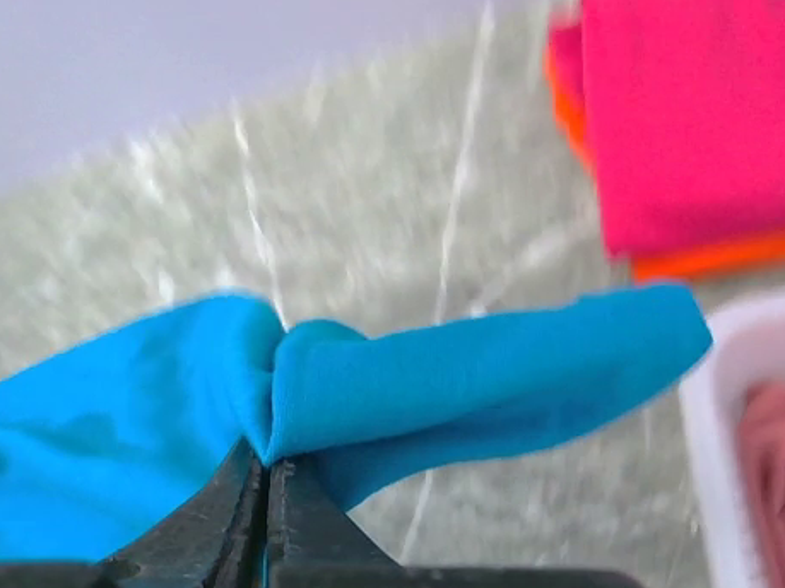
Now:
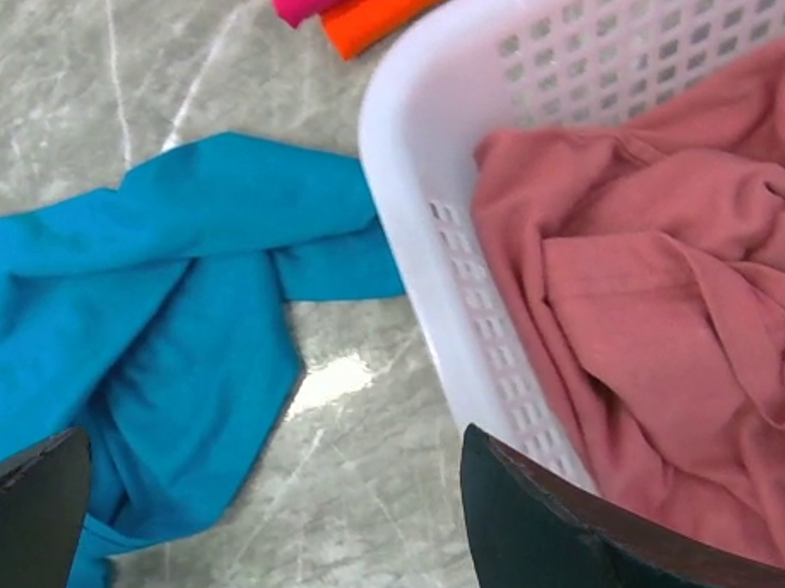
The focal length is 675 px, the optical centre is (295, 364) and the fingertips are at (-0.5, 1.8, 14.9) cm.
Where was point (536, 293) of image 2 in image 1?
[778, 504]
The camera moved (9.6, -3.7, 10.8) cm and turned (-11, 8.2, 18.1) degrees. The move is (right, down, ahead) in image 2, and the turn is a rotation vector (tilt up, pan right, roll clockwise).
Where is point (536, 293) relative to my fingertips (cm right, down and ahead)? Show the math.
In image 1: (778, 504)
Lens distortion: too large to triangulate
Estimated depth: about 23.6 cm
Right of the camera = (x - centre x) * depth / focal length = (536 - 295) * 23.6 / 675 = 8.4 cm
Down from the camera = (y - centre y) * depth / focal length = (293 - 364) * 23.6 / 675 = -2.5 cm
From the fingertips = (right, down, depth) - fingertips = (8.4, -2.5, 23.6) - (-0.5, 1.8, 14.9) = (8.9, -4.3, 8.7) cm
If I closed now, would that point be between the fingertips? no
